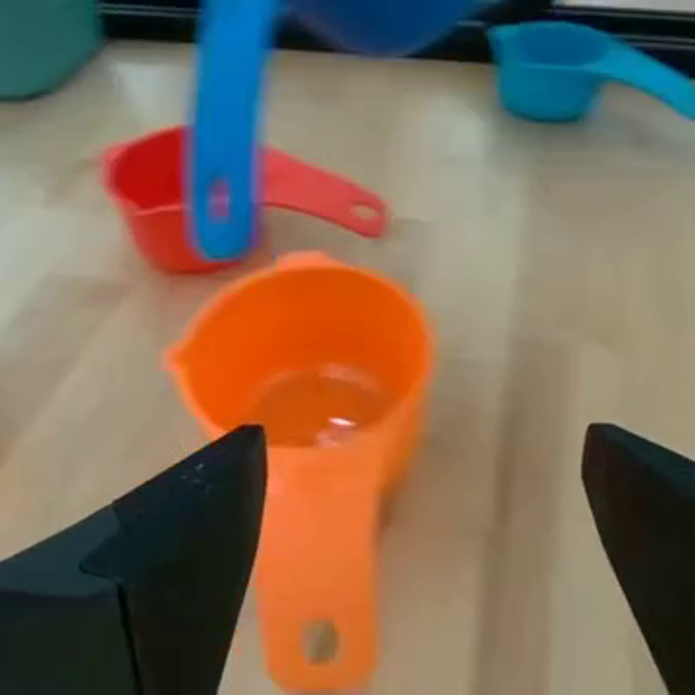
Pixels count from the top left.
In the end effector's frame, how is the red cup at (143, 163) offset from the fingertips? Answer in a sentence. In the gripper's own frame, the offset from the fingertips to the red cup at (143, 163) is 13 cm left, 4 cm up and 23 cm forward.
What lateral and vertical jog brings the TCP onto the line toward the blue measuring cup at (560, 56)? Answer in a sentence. 11 cm right and 10 cm up should do it.
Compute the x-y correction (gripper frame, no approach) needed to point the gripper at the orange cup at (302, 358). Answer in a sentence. To line the gripper up with the orange cup at (302, 358) in its own frame, it should move 4 cm left and 3 cm down.
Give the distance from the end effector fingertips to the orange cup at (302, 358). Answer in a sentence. It's 14 cm.
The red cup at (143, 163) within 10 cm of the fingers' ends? no
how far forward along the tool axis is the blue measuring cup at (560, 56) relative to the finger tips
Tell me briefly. About 35 cm.
